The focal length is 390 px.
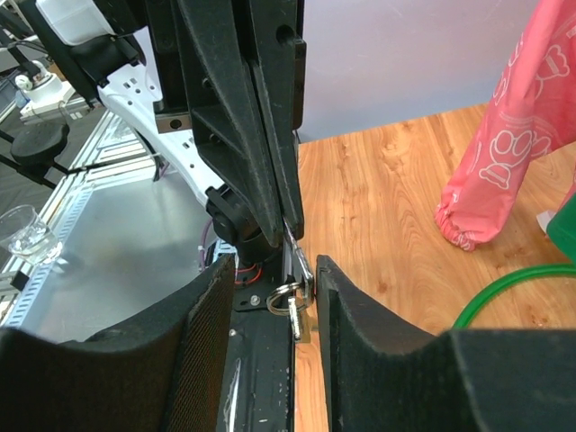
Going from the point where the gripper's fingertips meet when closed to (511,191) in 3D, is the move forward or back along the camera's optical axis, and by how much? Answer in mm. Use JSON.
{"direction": "forward", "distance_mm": 243}

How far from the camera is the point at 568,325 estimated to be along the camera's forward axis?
1.316 ft

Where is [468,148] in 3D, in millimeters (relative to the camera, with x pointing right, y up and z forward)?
(213, 79, 453)

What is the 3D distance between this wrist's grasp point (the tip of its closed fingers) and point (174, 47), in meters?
0.11

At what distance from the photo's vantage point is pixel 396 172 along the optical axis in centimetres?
62.8

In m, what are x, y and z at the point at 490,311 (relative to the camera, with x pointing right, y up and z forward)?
(0.230, -0.109, 0.434)

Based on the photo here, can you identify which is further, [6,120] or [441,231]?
[6,120]

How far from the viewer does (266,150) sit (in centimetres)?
15.5

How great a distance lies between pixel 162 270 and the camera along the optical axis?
62.9 cm

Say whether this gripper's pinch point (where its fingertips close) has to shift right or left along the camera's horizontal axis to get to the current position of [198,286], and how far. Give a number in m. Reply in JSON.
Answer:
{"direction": "left", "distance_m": 0.020}

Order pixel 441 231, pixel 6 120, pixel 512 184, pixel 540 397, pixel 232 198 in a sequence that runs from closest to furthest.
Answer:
pixel 540 397 → pixel 512 184 → pixel 232 198 → pixel 441 231 → pixel 6 120

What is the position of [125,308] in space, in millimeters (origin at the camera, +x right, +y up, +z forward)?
(-249, -142, 595)

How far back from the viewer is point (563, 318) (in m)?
0.41

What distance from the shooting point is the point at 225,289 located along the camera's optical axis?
0.412ft

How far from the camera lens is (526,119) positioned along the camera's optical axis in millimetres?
339

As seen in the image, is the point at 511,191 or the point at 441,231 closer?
the point at 511,191

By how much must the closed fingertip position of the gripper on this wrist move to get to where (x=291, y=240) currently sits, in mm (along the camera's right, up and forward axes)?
(6, 9, 7)

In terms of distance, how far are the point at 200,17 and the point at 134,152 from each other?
85.7 cm

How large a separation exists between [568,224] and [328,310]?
0.33 metres

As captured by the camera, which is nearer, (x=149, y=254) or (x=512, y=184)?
(x=512, y=184)

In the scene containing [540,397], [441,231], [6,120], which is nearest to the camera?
[540,397]

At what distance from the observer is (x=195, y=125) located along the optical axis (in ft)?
0.63

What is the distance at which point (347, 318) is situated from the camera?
0.277ft

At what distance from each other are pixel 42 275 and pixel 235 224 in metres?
0.46

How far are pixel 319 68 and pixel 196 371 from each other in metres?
0.68

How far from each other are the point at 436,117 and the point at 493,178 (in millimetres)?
337

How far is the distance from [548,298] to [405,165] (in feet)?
0.95
